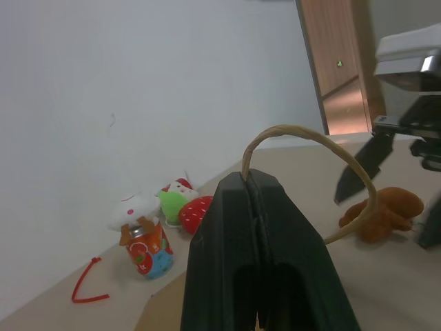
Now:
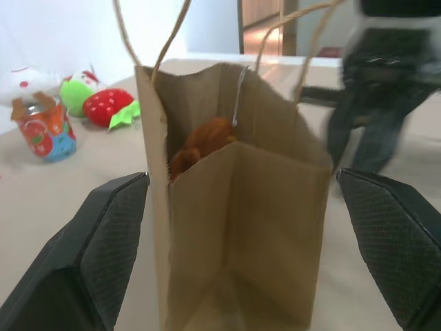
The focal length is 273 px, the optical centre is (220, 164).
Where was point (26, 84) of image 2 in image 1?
[132, 211]
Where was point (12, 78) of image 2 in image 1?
[122, 206]
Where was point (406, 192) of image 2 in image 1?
on the gripper
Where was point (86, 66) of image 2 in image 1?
[181, 174]
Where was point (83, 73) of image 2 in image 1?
[179, 182]
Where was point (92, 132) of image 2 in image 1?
[187, 240]
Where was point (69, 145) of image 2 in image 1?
[166, 260]
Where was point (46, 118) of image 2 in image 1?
[147, 239]
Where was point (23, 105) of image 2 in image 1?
[129, 228]
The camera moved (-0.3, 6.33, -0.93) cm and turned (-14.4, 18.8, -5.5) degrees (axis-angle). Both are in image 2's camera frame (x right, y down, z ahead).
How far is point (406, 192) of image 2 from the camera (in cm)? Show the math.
Match in image 1: it moves with the camera, so can't triangulate
Estimated depth ~ 7.2 cm
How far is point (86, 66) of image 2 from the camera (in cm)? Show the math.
Match in image 1: (181, 174)
Lens distortion: small
Without the rotation = (181, 174) rotated by (14.4, -18.8, 5.5) degrees = (81, 92)
Disparity in y = 92 - 66 = 26 px
Pixels from centre = 92 - 164 = -72 px
Depth = (focal length * move down - pixels from centre * move ahead) / disparity = (273 * 6.33 - (-72) * (-0.93)) / 26 = (1728.09 - 66.96) / 26 = 1661.13 / 26 = 63.9 cm
